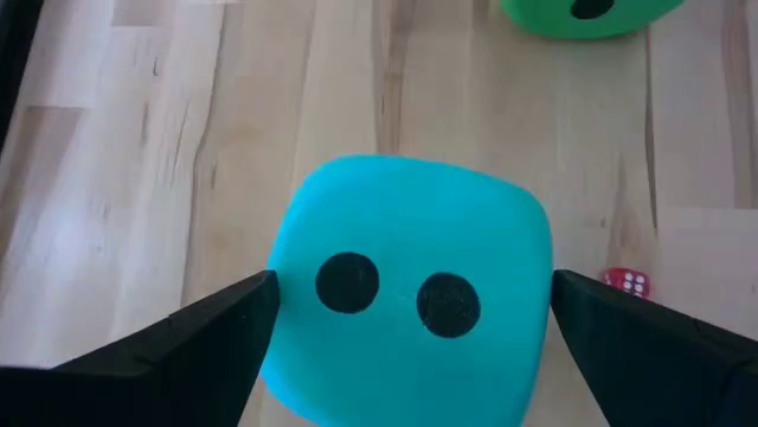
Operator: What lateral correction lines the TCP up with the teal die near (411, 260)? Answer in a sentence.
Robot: That's 0.2 cm left.
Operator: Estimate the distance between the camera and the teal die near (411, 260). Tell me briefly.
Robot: Around 10.7 cm.
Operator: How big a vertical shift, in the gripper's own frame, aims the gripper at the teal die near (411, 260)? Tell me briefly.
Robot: A correction of 0.7 cm up.
